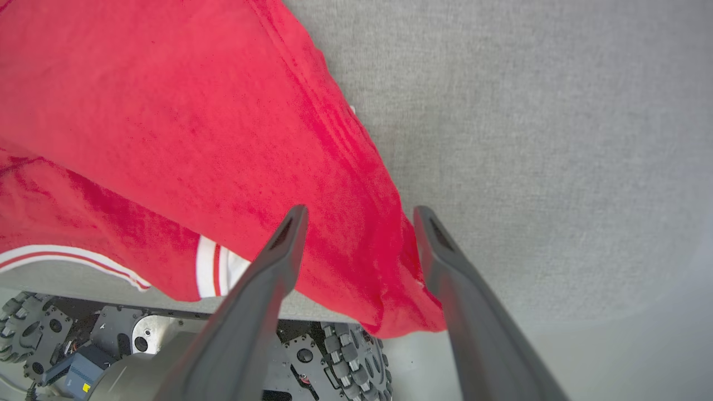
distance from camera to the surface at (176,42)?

13.7 centimeters.

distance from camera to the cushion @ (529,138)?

16.2 centimeters.

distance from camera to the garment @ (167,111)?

14.8 centimeters.

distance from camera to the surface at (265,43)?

13.7 centimeters.

